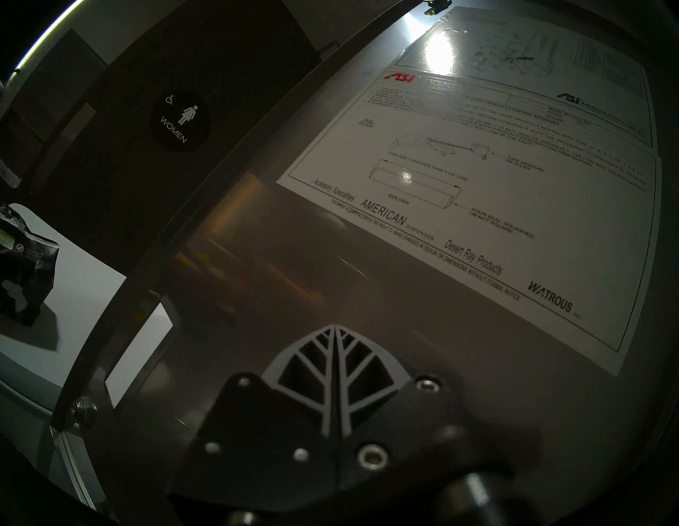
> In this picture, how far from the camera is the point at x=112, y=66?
Roughly 90.0 cm.
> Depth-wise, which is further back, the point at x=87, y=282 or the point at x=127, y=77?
The point at x=127, y=77.
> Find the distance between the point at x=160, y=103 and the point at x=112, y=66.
Roughly 31.2 cm.
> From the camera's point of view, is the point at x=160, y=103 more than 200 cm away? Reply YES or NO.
NO.
